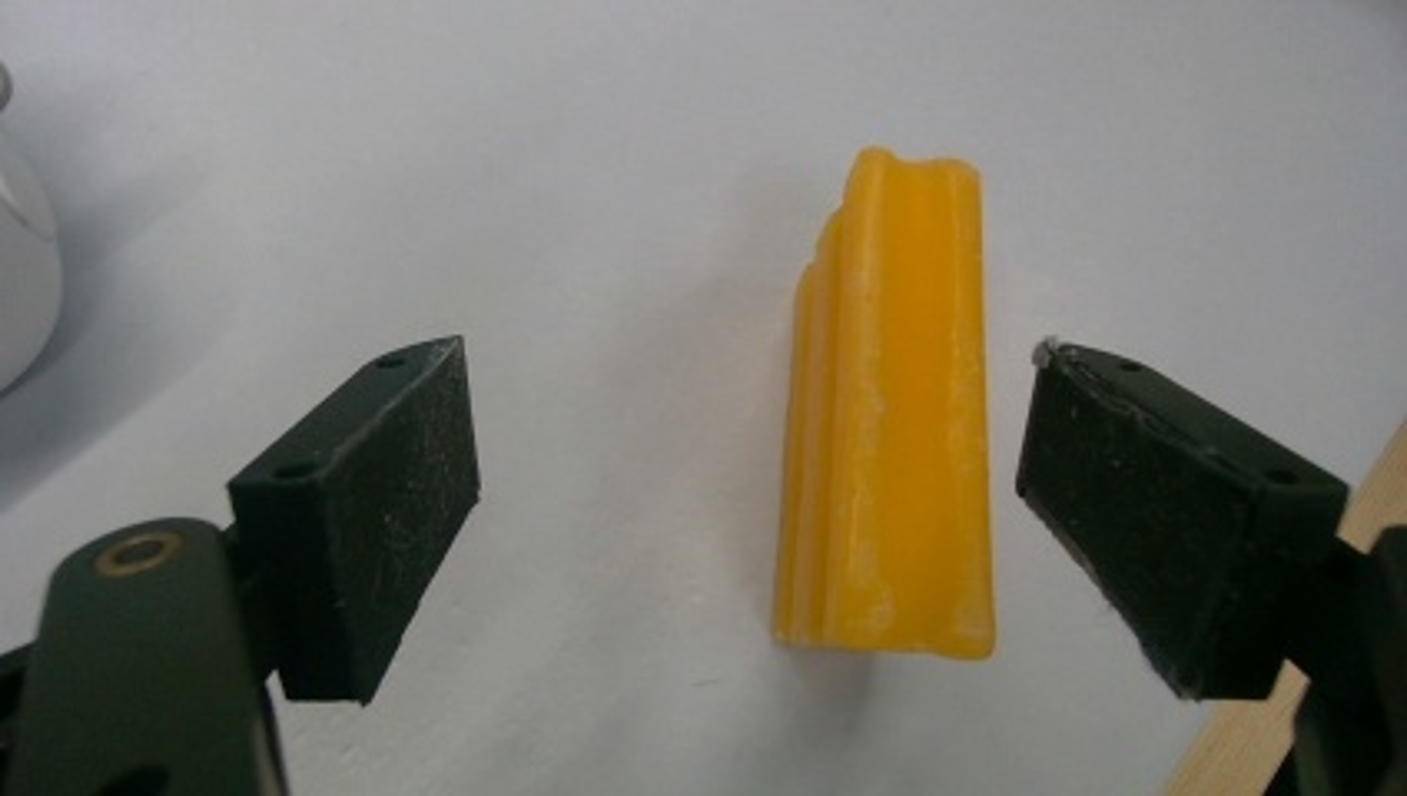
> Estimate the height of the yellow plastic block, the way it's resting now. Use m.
0.067 m
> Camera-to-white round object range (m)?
0.170 m
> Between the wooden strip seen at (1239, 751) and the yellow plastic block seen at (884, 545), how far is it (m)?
0.136 m
